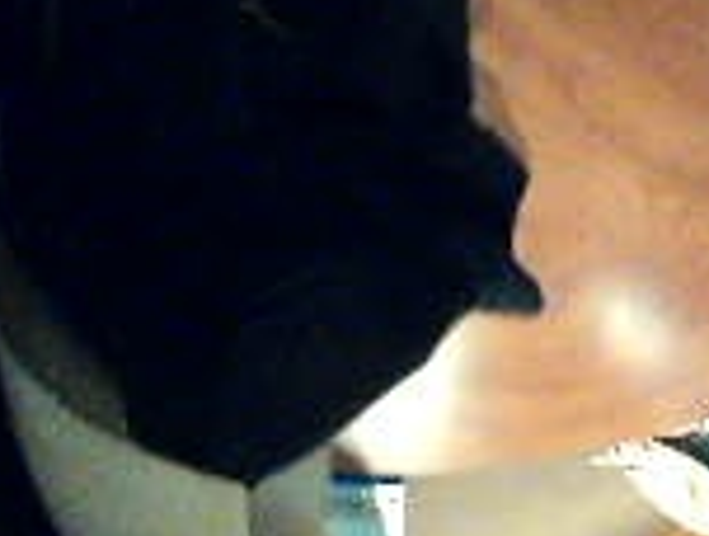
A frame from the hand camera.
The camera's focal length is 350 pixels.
<question>Now find how far the spot at 495,91 is from the spot at 518,519. Give it in m.</question>
<answer>2.62</answer>
<question>How much more distant from the viewpoint is the spot at 509,514 than the spot at 622,11 in m?</question>
<answer>1.79</answer>
<question>Distance, the spot at 561,481 to the spot at 622,11 in m?</question>
<answer>2.37</answer>
